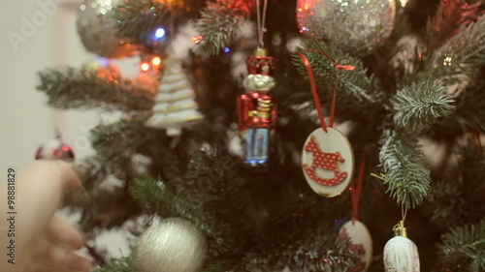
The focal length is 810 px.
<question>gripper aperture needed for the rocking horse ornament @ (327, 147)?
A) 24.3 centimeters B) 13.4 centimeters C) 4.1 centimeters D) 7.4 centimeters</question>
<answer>C)</answer>
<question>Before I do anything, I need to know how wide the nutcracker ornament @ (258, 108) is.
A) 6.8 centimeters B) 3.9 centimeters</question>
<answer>B)</answer>
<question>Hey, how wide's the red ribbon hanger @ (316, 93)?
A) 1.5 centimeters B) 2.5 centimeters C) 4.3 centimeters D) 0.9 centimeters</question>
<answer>C)</answer>
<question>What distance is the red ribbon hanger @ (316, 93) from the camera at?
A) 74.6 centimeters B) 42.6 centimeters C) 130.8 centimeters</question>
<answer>A)</answer>
